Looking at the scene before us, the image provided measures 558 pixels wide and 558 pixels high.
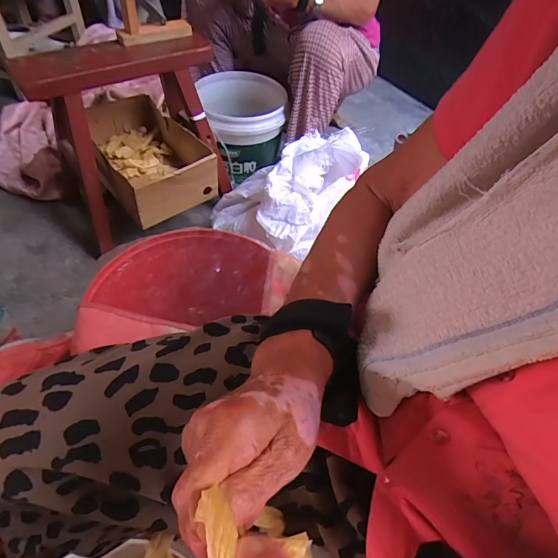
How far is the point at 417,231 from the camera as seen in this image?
1.032 feet

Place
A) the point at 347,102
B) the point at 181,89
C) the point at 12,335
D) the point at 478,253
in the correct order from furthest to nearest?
the point at 347,102, the point at 181,89, the point at 12,335, the point at 478,253

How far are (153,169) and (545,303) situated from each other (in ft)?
3.172

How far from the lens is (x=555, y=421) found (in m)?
0.222

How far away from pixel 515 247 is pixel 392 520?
210 mm

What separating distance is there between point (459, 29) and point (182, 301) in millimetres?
1546

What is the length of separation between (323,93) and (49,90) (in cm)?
60.1

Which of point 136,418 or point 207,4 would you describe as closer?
point 136,418

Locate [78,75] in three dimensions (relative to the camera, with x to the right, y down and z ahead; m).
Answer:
(-0.375, -0.381, 0.769)

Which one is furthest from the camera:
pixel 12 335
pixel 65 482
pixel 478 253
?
pixel 12 335

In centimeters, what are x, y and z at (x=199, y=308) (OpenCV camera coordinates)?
(-10.9, 4.0, 56.4)

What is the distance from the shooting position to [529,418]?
0.230 m

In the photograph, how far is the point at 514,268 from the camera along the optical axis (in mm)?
247

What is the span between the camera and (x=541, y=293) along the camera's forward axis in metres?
0.233

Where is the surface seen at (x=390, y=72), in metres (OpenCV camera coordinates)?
(0.423, -0.782, 1.555)

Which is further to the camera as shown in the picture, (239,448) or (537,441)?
(537,441)

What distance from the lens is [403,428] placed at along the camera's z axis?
0.918 ft

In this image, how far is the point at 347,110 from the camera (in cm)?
159.0

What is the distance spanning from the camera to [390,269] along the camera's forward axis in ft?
1.058

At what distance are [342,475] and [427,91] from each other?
5.261 feet

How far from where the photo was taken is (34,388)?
32.0 cm

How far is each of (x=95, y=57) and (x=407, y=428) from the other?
85.8 cm

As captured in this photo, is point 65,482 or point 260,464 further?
point 65,482
